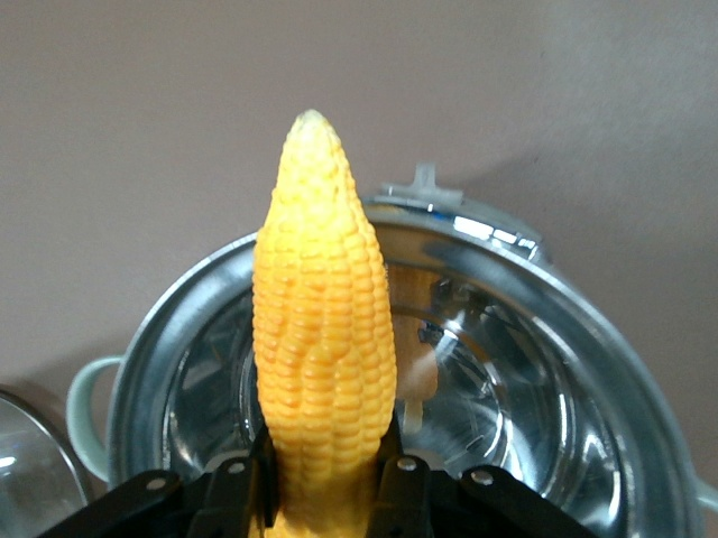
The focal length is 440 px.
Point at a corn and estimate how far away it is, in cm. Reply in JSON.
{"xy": [325, 359], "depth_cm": 12.4}
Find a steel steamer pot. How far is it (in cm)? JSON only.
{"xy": [546, 397], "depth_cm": 18.9}
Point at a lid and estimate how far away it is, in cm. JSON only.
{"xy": [43, 479], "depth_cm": 36.9}
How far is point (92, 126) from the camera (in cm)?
33.3
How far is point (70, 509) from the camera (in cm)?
36.4
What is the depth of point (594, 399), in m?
0.160
